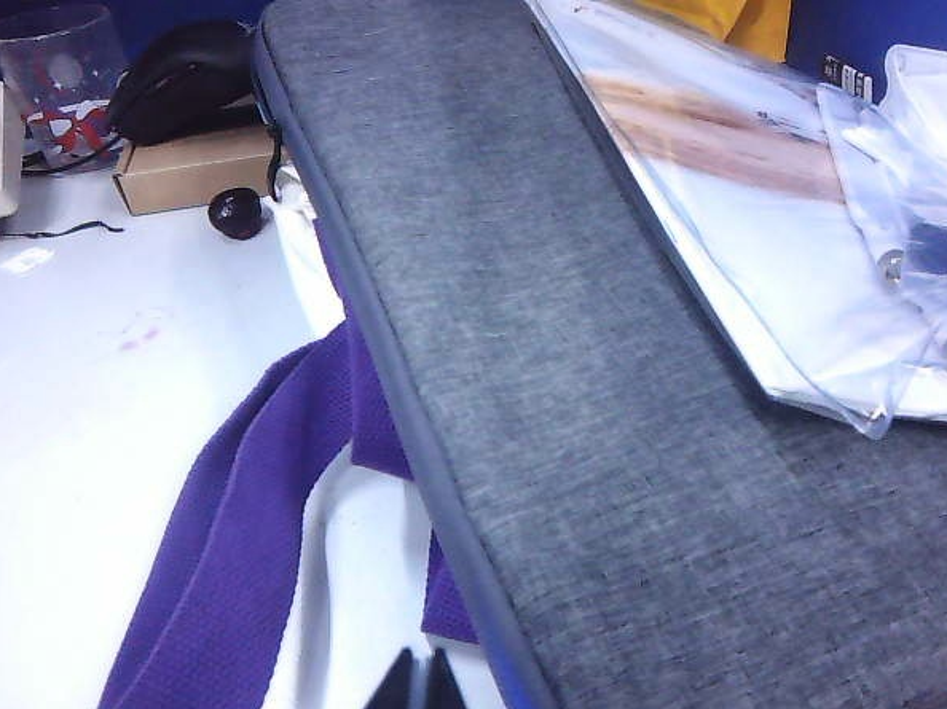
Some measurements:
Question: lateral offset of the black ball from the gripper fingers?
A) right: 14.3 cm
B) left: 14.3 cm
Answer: B) left: 14.3 cm

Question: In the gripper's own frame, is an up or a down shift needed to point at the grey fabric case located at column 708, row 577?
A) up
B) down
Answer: B) down

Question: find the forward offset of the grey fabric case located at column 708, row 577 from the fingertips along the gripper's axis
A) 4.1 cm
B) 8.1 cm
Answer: A) 4.1 cm

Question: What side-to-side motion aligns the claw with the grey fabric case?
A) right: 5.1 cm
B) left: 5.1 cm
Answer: A) right: 5.1 cm

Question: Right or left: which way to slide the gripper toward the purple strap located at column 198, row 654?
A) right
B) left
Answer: B) left

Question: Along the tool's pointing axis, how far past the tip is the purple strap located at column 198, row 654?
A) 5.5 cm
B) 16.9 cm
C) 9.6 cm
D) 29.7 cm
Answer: A) 5.5 cm

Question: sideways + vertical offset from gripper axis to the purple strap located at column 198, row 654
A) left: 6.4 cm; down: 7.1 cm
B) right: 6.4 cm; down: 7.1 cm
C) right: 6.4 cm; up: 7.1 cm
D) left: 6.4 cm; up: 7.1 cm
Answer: A) left: 6.4 cm; down: 7.1 cm

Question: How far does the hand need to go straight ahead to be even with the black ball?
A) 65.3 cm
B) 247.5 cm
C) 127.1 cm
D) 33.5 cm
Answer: D) 33.5 cm

